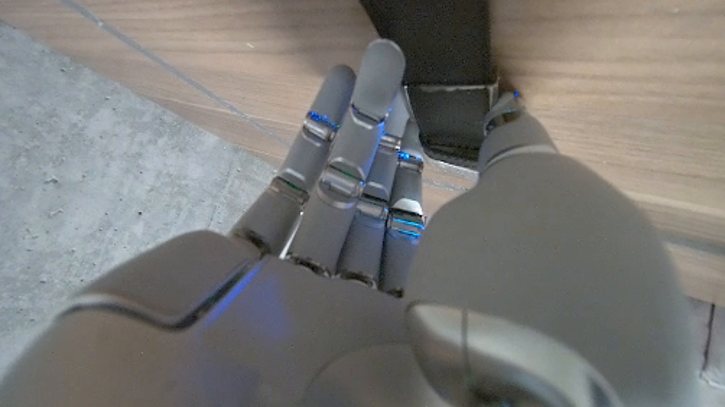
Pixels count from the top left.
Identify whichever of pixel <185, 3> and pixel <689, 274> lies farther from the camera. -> pixel <689, 274>
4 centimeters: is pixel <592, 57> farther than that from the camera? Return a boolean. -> true
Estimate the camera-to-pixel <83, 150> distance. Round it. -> around 43 centimeters
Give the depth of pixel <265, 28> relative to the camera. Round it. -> around 16 centimeters
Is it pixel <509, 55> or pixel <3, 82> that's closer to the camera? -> pixel <509, 55>
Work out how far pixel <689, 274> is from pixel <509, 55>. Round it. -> around 35 centimeters
